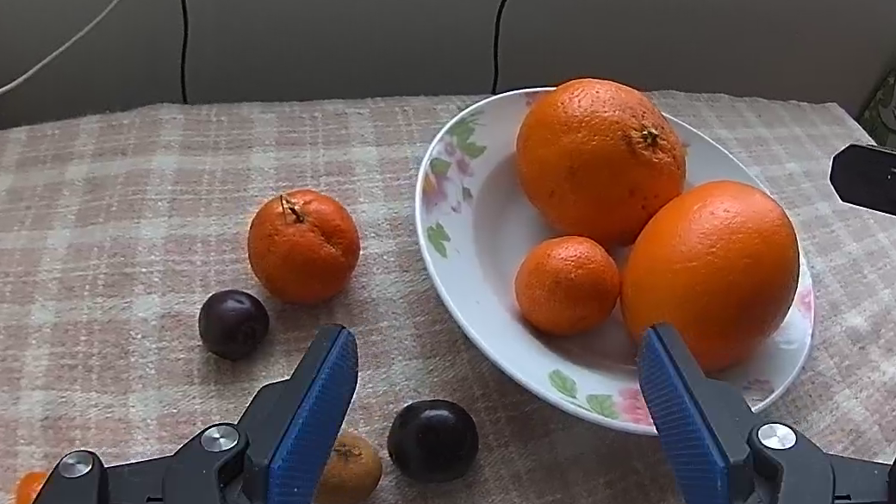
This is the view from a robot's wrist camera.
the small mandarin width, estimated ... 3.8 centimetres.
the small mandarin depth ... 17.5 centimetres.
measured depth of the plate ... 20.3 centimetres.
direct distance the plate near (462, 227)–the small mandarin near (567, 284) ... 4.9 centimetres.
